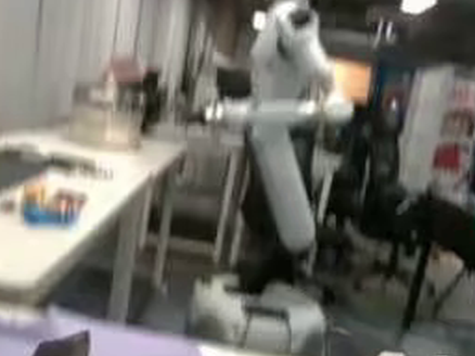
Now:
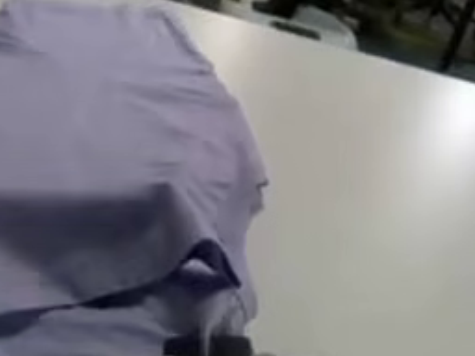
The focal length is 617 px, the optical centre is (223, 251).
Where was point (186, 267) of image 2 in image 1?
out of view
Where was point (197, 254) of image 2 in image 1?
out of view
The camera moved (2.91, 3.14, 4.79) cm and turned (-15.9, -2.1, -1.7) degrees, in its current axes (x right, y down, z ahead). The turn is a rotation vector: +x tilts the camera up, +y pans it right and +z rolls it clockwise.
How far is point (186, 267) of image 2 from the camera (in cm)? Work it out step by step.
In image 1: out of view, so can't triangulate
Estimated depth ≈ 28.9 cm
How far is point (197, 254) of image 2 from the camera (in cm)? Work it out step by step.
In image 1: out of view, so can't triangulate
Estimated depth ≈ 29.2 cm
